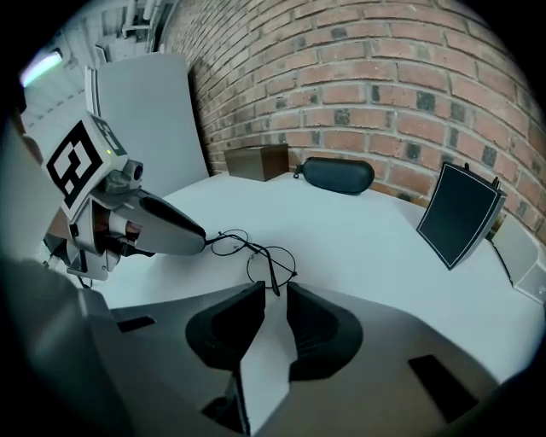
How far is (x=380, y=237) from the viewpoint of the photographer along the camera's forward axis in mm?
154

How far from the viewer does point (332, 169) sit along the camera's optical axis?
9.84 inches

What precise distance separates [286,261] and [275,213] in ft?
0.337

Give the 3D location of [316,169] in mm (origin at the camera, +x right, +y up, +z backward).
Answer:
(92, 113, -275)

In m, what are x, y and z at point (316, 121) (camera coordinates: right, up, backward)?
(0.112, 0.266, -0.292)

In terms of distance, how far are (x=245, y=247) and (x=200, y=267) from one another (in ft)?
0.216

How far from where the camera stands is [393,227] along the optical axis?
0.166 meters

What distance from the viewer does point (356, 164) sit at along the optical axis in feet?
0.728

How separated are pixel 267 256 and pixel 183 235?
10.1 cm

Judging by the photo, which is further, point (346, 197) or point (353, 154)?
point (353, 154)

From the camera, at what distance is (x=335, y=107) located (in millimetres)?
242

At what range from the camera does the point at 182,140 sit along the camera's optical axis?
1.812 feet

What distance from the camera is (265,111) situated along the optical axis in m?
0.365

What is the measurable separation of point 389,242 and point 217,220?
28.7 centimetres

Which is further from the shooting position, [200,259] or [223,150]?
[223,150]

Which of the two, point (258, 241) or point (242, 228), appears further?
point (242, 228)

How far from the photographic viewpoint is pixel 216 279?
134mm

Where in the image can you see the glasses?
[256, 255]
